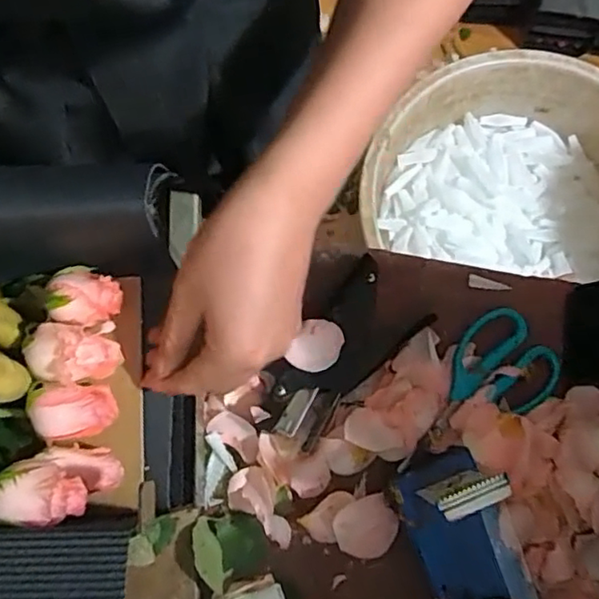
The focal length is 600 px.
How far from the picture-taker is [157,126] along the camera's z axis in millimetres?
367

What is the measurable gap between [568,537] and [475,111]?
0.942 m

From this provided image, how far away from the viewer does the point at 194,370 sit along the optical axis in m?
0.319

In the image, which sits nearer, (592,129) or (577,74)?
(577,74)

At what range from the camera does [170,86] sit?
1.180 ft

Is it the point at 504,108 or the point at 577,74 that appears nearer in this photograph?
the point at 577,74

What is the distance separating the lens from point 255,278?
29.9cm

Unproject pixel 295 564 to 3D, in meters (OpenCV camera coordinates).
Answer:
(-0.003, 0.191, 0.433)

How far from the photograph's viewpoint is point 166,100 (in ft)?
1.189

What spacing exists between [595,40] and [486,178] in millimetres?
656

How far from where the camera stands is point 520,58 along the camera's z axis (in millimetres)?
1079

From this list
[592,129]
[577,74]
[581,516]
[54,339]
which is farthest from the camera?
[592,129]

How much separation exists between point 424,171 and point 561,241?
28.6 centimetres

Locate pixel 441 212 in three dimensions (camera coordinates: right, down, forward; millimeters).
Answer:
(261, -160, 1102)

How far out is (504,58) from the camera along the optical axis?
1092 mm

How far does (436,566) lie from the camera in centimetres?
41.1

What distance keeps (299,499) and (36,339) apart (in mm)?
222

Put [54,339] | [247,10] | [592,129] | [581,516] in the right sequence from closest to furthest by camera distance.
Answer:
[54,339] → [247,10] → [581,516] → [592,129]

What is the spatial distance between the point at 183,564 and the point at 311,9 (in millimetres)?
418

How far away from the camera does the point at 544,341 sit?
476mm

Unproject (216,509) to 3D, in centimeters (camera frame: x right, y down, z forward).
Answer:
(-6.1, 15.4, 44.1)

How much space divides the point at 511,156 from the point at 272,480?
3.065 ft

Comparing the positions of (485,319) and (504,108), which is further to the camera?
(504,108)
